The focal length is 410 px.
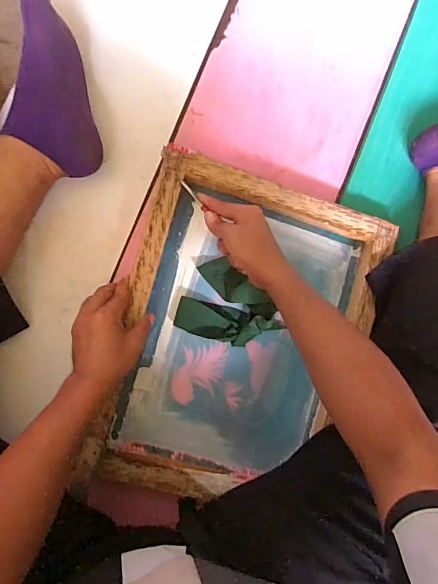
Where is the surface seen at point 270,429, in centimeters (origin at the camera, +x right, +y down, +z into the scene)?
(7.9, 21.2, 62.9)

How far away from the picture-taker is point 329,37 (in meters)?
0.652

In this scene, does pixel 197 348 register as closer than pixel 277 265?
No

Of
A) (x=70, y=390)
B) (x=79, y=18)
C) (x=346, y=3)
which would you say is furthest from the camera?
(x=346, y=3)

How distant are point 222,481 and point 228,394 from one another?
12.3 cm

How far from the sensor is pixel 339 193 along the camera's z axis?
0.655 meters

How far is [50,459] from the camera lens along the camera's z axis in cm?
43.1

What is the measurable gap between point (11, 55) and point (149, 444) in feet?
1.981

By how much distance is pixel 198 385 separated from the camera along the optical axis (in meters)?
0.617

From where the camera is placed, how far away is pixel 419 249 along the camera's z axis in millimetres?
632

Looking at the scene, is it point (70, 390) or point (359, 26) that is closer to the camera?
point (70, 390)

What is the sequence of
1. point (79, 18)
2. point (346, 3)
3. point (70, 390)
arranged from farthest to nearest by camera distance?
point (346, 3) → point (79, 18) → point (70, 390)

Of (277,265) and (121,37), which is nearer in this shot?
(277,265)

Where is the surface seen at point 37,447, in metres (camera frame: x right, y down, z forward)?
(-0.189, 0.162, 0.427)

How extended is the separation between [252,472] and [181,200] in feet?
1.377

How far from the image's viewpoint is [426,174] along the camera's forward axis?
644mm

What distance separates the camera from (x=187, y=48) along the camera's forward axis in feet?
2.015

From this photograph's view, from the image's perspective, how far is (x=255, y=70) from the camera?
63.1cm

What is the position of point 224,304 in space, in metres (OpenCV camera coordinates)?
(0.008, 0.019, 0.618)

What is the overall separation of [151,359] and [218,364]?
101 millimetres

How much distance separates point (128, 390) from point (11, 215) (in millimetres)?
290

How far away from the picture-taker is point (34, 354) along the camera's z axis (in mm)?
577

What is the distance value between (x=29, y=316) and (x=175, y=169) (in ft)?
0.963
